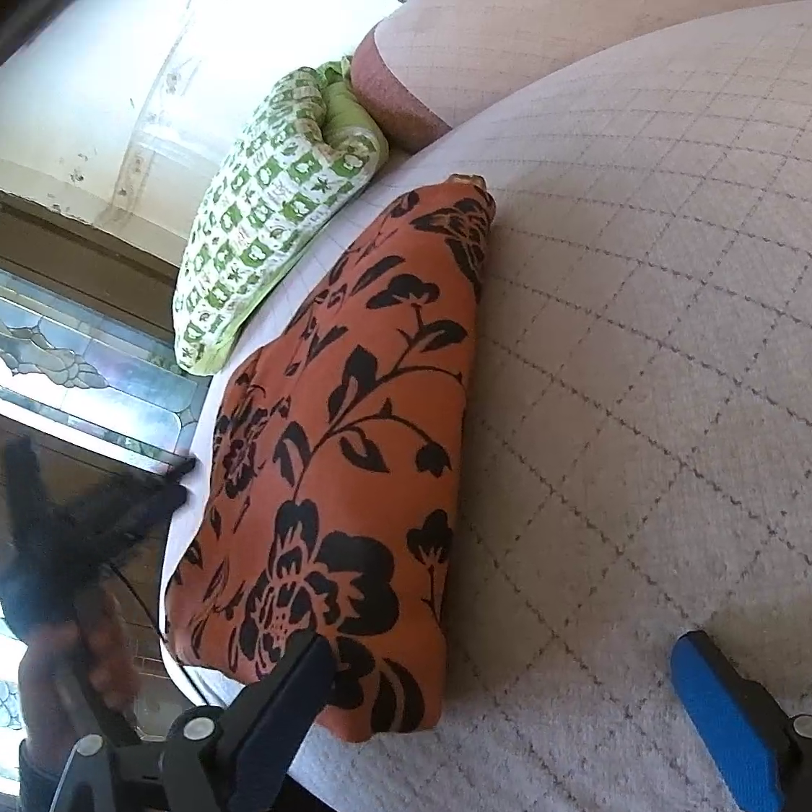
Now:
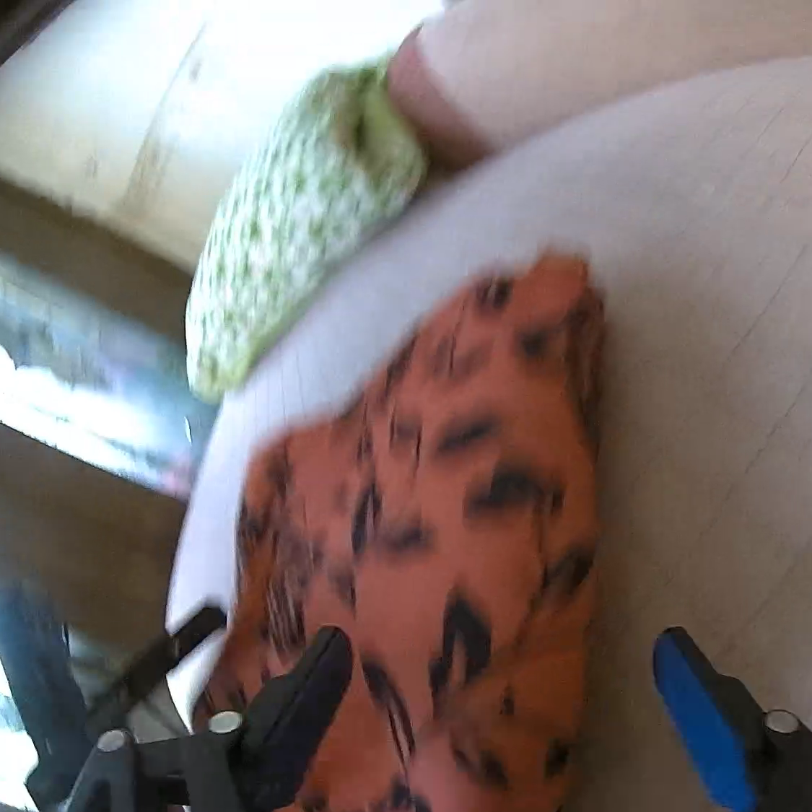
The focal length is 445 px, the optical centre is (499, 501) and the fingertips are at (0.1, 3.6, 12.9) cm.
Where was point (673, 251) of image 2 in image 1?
[566, 169]
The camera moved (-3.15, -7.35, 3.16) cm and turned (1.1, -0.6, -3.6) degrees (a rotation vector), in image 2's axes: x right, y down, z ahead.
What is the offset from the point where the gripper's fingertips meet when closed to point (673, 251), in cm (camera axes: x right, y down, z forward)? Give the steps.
In image 1: (566, 169)
Lens distortion: too large to triangulate
Depth by eye ≈ 19.1 cm
Right of the camera ≈ 9.1 cm
Down from the camera ≈ -13.0 cm
From the fingertips = (right, down, depth) - fingertips = (9.1, -13.0, 19.1) - (0.1, 3.6, 12.9) = (9.0, -16.6, 6.2) cm
Between the fingers? no
